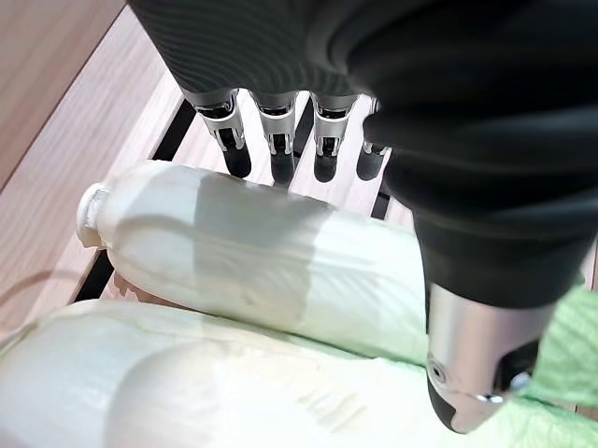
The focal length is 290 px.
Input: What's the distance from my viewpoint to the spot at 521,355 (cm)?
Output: 7.0
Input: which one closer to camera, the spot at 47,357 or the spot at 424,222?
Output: spot at 424,222
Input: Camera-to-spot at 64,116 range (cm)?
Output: 17.8
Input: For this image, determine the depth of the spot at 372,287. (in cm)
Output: 15.0
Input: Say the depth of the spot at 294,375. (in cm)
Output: 14.4
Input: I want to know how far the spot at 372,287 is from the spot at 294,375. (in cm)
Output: 5.8
